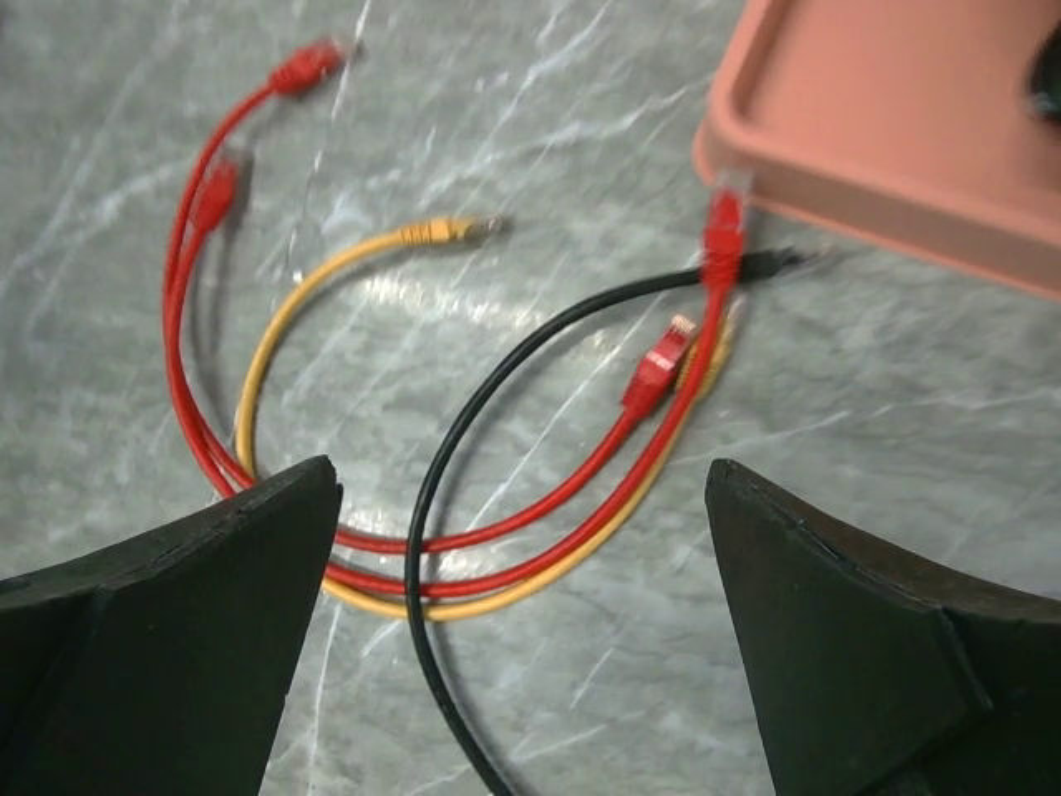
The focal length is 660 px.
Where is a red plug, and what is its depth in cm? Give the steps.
Location: (650, 385)
Opposite edges: (631, 415), (688, 320)
Span in pixels = √((688 − 631)² + (415 − 320)²) = 111 px
True span ≈ 4.2 cm
Depth = focal length × true span / span in pixels = 660 × 4.2 / 111 = 25.0 cm
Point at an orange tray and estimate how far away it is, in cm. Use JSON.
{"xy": [879, 123], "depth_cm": 23.5}
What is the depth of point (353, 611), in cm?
28.7
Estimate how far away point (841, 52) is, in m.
0.240
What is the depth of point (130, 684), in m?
0.076
